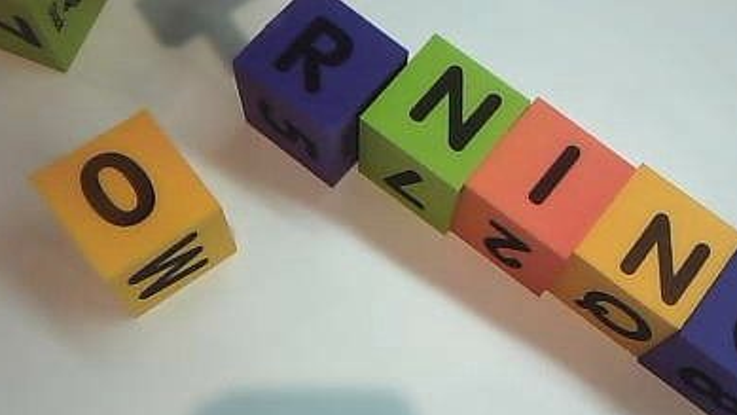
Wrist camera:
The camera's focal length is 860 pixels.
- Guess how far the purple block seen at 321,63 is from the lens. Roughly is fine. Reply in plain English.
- The purple block seen at 321,63 lies at roughly 34 centimetres from the camera.
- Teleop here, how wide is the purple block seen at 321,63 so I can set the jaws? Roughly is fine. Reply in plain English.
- Width-wise, the purple block seen at 321,63 comes in at 5 centimetres.
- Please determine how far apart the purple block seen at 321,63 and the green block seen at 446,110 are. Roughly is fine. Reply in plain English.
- The direct distance between the purple block seen at 321,63 and the green block seen at 446,110 works out to 5 centimetres.
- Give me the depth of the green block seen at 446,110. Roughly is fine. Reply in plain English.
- The green block seen at 446,110 lies at roughly 34 centimetres from the camera.
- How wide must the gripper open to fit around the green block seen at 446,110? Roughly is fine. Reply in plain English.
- The true width of the green block seen at 446,110 is 5 centimetres.
